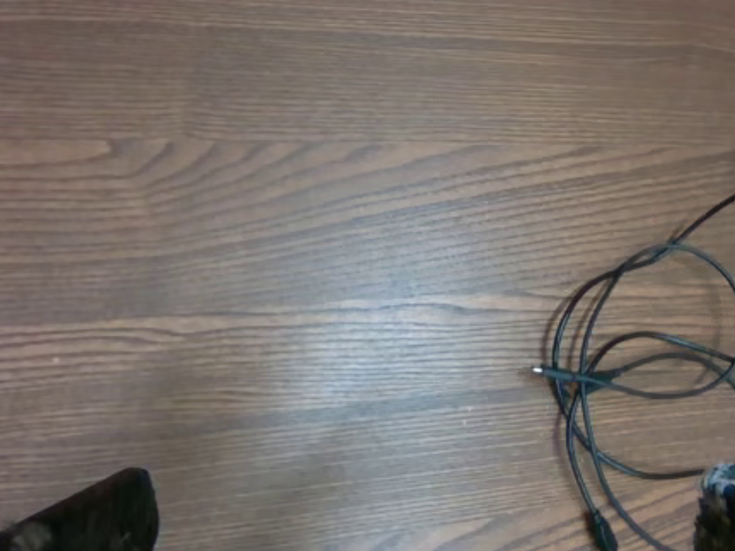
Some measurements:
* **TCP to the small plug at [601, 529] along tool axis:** 226 mm
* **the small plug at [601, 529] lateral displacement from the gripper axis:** right 124 mm
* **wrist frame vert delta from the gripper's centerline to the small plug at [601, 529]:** down 257 mm
